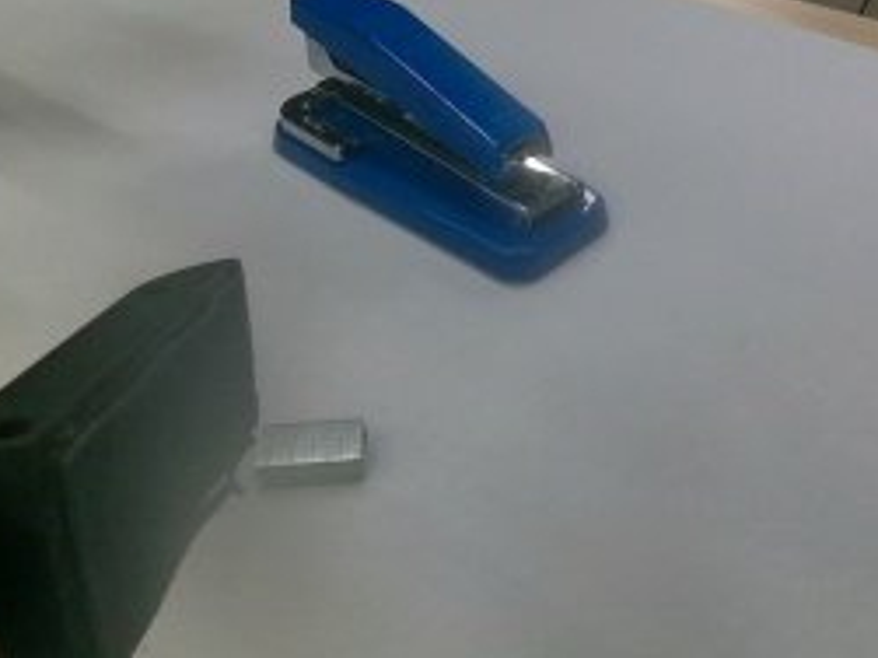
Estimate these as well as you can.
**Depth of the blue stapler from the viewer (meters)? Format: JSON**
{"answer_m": 0.263}

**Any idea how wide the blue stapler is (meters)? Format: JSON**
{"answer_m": 0.057}

